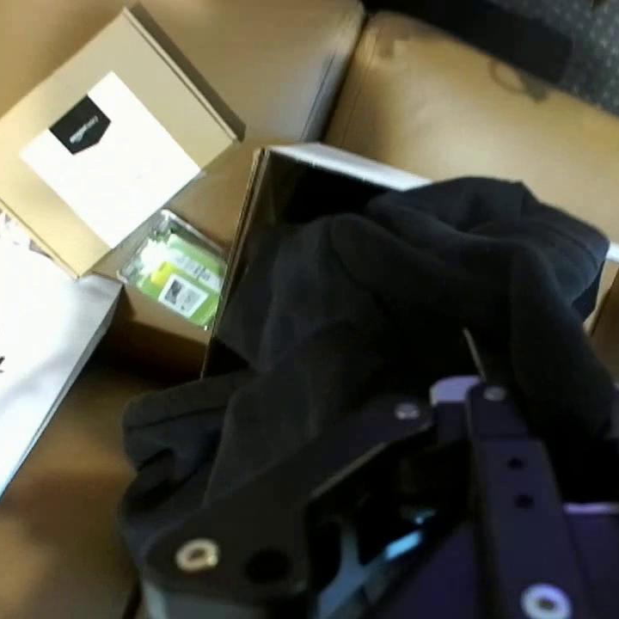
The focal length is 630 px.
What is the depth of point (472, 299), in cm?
15.3
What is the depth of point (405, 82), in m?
0.721
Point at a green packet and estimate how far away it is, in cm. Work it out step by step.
Location: (174, 269)
Endpoints: (162, 304), (204, 237)
Size in the image = √((204 - 162)² + (304 - 237)²) = 79 px
Real size ≈ 8.9 cm
Distance from the camera = focal length × real size / size in the image = 630 × 8.9 / 79 = 71.0 cm
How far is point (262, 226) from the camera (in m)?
0.542
